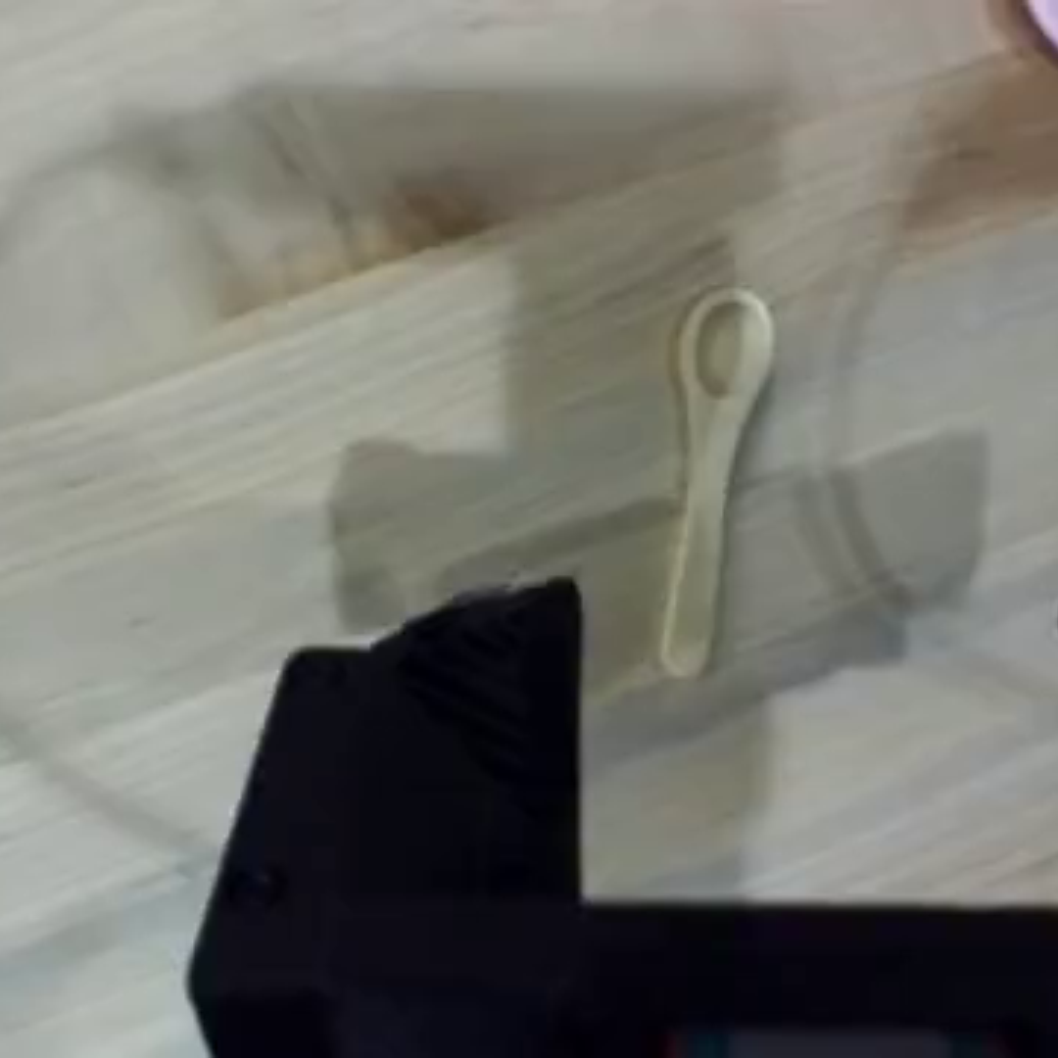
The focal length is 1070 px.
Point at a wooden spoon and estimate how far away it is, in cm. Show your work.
Pixel: (709, 474)
Edges: (708, 658), (727, 289)
Apparent span = √((727 − 708)² + (658 − 289)²) = 369 px
Actual span ≈ 10.6 cm
Depth = focal length × actual span ÷ apparent span = 1070 × 10.6 ÷ 369 = 30.7 cm
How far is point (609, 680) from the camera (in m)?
0.314
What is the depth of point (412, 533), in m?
0.295
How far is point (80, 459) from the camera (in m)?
0.277
